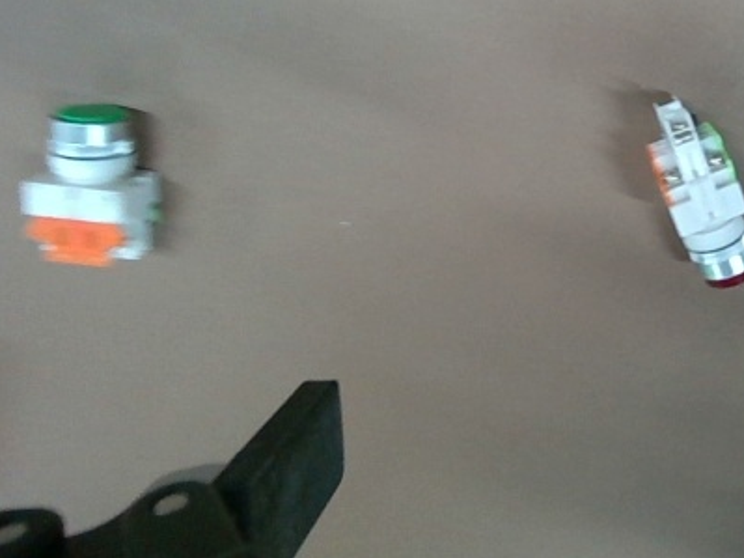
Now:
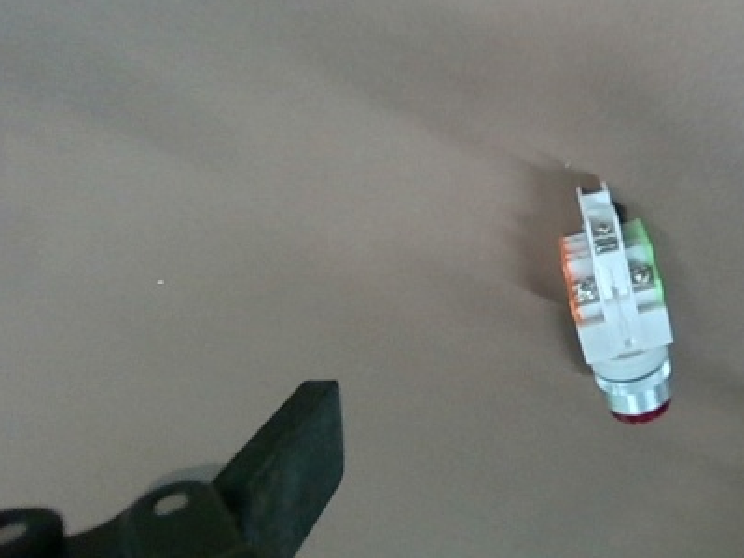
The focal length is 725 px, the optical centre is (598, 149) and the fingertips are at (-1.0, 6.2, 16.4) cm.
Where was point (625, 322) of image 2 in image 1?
[707, 198]
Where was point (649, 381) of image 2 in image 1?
[733, 249]
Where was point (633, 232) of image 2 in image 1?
[704, 129]
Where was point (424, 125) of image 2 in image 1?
[527, 71]
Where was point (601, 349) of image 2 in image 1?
[690, 223]
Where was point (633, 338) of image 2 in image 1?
[715, 211]
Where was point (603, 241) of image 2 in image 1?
[680, 135]
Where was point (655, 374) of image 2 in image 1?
[737, 243]
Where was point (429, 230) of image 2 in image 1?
[542, 155]
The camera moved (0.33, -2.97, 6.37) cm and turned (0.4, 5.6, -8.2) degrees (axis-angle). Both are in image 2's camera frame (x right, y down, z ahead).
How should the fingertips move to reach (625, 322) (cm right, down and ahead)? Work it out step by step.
Match in image 1: (707, 198)
Lens distortion: small
Corrected for the turn = (707, 198) rotated by (-0.4, -5.6, 8.2) degrees = (627, 212)
Disparity in y = 212 - 322 = -110 px
Pixels from centre = 212 - 149 = 63 px
Depth = (focal length * move down - pixels from centre * move ahead) / disparity = (725 * (-2.97) - 63 * 6.37) / (-110) = (-2153.25 - 401.31) / (-110) = -2554.56 / (-110) = 23.2 cm
Right of the camera = (x - centre x) * depth / focal length = (625 - 598) * 23.2 / 725 = 0.9 cm
Down from the camera = (y - centre y) * depth / focal length = (322 - 149) * 23.2 / 725 = 5.5 cm
Offset = (right, down, depth) - fingertips = (0.9, 5.5, 23.2) - (-1.0, 6.2, 16.4) = (1.9, -0.7, 6.8) cm
Would the fingertips close on that exact spot? no
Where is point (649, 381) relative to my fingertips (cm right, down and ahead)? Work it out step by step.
Match in image 1: (733, 249)
Lens distortion: small
Corrected for the turn = (733, 249) rotated by (-0.4, -5.6, 8.2) degrees = (645, 266)
Disparity in y = 266 - 381 = -115 px
Pixels from centre = 266 - 149 = 117 px
Depth = (focal length * move down - pixels from centre * move ahead) / disparity = (725 * (-2.97) - 117 * 6.37) / (-115) = (-2153.25 - 745.29) / (-115) = -2898.54 / (-115) = 25.2 cm
Right of the camera = (x - centre x) * depth / focal length = (649 - 598) * 25.2 / 725 = 1.8 cm
Down from the camera = (y - centre y) * depth / focal length = (381 - 149) * 25.2 / 725 = 8.1 cm
Offset = (right, down, depth) - fingertips = (1.8, 8.1, 25.2) - (-1.0, 6.2, 16.4) = (2.8, 1.9, 8.8) cm
Would the fingertips close on that exact spot? no
